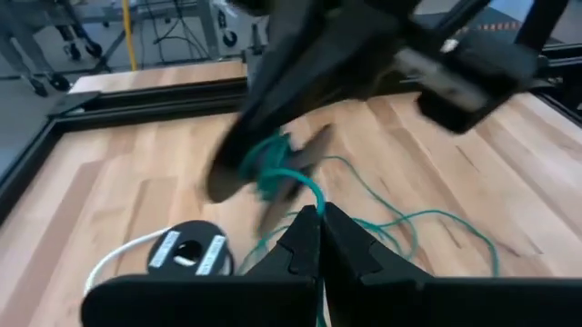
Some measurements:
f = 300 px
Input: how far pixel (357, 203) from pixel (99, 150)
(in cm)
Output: Approx. 35.2 cm.
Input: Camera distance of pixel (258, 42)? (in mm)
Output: Approx. 548 mm.
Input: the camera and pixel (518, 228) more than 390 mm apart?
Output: No.
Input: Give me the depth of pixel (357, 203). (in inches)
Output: Approx. 12.6 in.
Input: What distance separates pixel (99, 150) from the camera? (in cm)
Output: Approx. 40.2 cm.
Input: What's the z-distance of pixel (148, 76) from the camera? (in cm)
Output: Approx. 54.5 cm.
